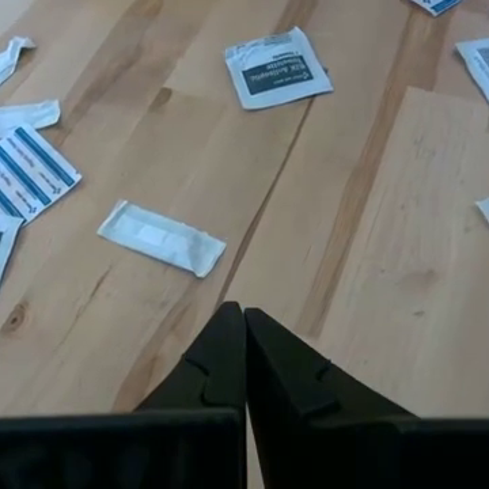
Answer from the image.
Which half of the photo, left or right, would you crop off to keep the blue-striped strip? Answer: right
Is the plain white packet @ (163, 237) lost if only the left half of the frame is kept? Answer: no
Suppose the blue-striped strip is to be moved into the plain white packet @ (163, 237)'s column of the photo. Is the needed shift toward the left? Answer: no
